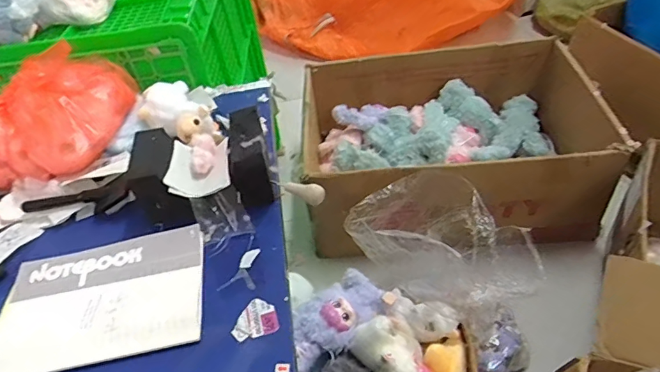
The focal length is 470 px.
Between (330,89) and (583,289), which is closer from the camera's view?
(583,289)

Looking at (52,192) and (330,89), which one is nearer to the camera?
(52,192)

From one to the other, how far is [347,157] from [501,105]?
1.655 feet

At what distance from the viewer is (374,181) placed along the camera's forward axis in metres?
0.949

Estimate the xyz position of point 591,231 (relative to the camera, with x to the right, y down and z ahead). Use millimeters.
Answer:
(611, 105, 1084)

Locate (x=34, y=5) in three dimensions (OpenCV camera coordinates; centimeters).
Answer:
(-43.6, -26.6, 70.0)

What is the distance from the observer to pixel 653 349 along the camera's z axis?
0.622 meters

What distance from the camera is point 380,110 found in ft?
4.161

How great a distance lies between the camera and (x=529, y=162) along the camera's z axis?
944 mm

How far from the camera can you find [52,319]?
460mm

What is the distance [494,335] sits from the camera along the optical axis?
882mm

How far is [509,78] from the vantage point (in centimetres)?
130.8

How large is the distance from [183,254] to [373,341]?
0.299 metres

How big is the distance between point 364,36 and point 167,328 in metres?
1.710

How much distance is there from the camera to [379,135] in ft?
4.075

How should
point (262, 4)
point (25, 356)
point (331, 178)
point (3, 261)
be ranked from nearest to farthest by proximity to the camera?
1. point (25, 356)
2. point (3, 261)
3. point (331, 178)
4. point (262, 4)

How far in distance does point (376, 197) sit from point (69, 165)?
478 millimetres

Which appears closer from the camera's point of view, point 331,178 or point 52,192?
point 52,192

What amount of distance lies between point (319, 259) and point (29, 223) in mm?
692

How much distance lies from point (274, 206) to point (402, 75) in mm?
888

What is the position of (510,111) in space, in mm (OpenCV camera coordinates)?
(502, -207, 1304)

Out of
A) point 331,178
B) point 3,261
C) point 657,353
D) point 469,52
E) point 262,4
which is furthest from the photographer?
point 262,4

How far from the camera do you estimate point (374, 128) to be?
1244 mm
